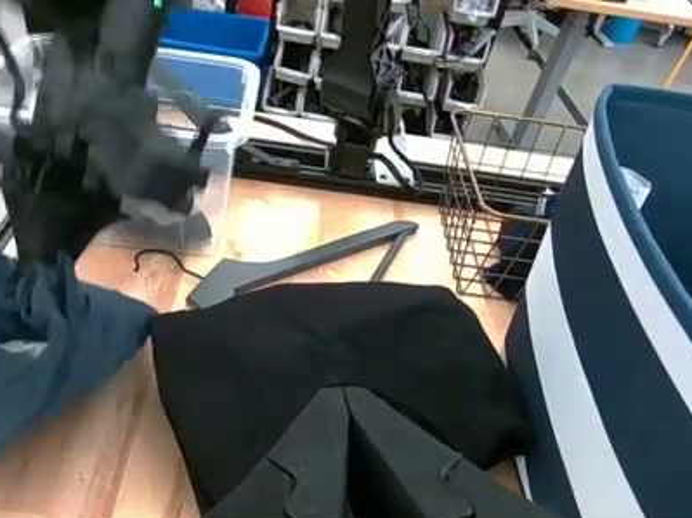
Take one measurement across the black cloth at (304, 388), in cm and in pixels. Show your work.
Physical span ≈ 26.8 cm
Endpoints: (167, 410), (498, 358)
Span in pixels = √((498 - 167)² + (410 - 358)²) = 335 px
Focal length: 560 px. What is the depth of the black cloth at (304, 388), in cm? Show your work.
Depth = focal length × physical span / span in pixels = 560 × 26.8 / 335 = 44.8 cm
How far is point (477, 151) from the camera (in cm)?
82.5
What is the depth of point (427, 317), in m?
0.486
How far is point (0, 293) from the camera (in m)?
0.377
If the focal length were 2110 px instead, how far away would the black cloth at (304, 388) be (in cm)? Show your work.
Depth = focal length × physical span / span in pixels = 2110 × 26.8 / 335 = 168.8 cm
